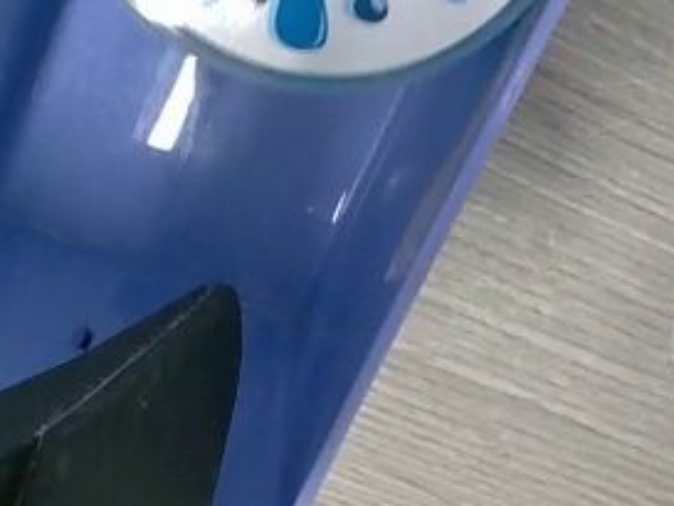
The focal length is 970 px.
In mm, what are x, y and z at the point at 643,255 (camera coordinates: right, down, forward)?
(67, 1, 204)

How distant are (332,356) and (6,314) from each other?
0.058m

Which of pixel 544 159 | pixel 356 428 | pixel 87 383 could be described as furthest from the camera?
pixel 356 428

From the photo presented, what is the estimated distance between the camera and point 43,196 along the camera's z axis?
204 millimetres

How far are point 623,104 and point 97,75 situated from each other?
4.14 inches

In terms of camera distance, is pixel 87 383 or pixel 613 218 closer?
pixel 87 383

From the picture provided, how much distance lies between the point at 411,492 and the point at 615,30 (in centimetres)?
11.5

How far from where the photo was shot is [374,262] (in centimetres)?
16.5

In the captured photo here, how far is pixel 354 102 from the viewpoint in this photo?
0.194 meters

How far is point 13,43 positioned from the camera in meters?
0.177

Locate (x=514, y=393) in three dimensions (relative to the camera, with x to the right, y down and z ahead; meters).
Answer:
(0.041, 0.032, 0.218)

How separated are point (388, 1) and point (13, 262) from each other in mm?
109

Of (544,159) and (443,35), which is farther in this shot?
(544,159)

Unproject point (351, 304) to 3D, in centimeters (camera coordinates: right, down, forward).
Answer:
(0.3, 0.9, 17.2)

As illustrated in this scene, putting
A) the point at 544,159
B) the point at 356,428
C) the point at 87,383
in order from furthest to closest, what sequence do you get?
the point at 356,428 > the point at 544,159 > the point at 87,383

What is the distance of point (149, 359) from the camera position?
4.59 inches

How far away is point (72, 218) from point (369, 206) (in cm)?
6.2

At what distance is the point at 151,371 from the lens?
11.6cm

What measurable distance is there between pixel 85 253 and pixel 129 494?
105mm

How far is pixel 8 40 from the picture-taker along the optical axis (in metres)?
0.174

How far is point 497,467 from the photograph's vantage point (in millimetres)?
226

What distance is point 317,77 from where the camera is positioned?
118mm
